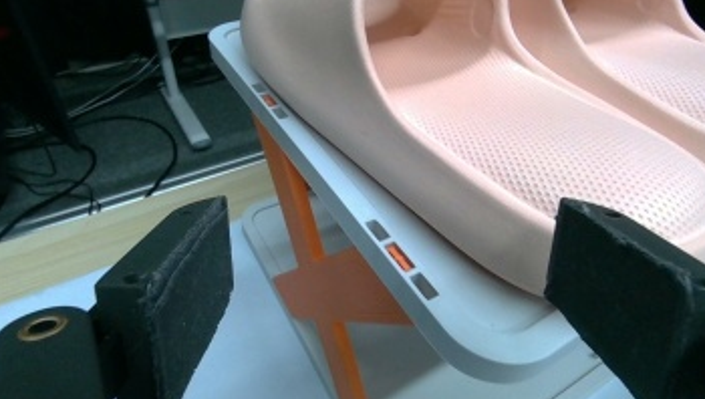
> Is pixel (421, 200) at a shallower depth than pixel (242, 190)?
Yes.
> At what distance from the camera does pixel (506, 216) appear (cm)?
Along the camera's viewing axis, pixel (506, 216) is 12.8 cm out.
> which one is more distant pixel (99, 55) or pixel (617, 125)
Comparing pixel (99, 55) with pixel (617, 125), the object at greater depth is pixel (99, 55).
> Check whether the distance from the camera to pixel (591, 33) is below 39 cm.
Yes.
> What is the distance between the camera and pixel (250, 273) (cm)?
In camera coordinates, pixel (250, 273) has a depth of 34.8 cm.
